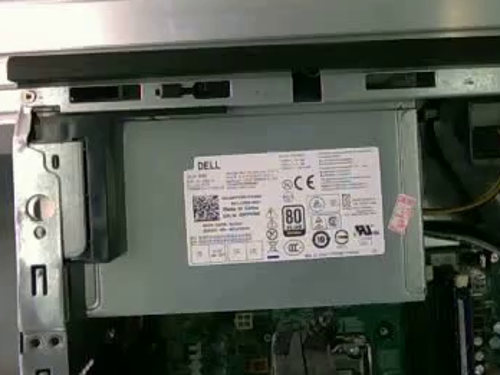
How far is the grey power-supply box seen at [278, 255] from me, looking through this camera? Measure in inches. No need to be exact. It's about 9 inches away.
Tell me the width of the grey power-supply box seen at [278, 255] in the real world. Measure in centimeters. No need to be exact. I'd estimate 8 centimeters.
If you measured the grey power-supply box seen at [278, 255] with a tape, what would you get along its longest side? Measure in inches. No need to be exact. close to 4 inches
